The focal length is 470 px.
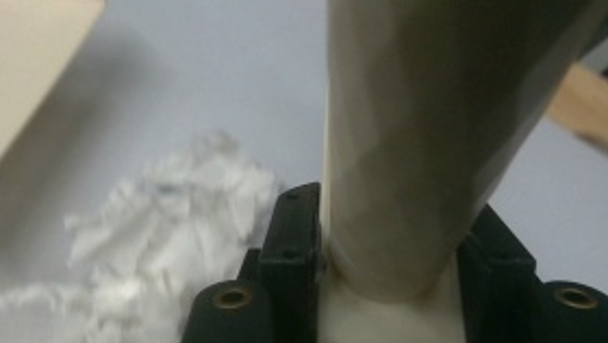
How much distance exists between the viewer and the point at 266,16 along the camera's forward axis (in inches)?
14.41

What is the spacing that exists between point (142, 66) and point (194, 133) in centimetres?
7.3

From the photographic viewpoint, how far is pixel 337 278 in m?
0.087

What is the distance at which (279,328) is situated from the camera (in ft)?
0.261

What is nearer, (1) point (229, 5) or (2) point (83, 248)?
(2) point (83, 248)

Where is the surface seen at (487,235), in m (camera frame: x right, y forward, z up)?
(0.034, 0.084, -0.012)

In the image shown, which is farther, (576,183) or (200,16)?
(200,16)

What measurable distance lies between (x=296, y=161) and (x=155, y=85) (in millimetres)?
111

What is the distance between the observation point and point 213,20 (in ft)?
1.187

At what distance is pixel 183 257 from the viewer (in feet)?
0.662

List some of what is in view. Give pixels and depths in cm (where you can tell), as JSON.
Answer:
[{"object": "handle", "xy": [433, 113]}, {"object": "scraps", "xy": [153, 233], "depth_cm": 20.7}]

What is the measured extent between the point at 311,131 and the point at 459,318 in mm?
223

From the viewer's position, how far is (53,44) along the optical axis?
258mm

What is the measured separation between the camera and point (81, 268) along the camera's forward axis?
19.5cm

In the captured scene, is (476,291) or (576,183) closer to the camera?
(476,291)

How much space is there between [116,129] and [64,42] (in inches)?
2.21

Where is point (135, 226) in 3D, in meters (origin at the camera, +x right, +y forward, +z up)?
(-0.071, 0.203, -0.024)

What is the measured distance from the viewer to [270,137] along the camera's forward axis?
0.955 ft
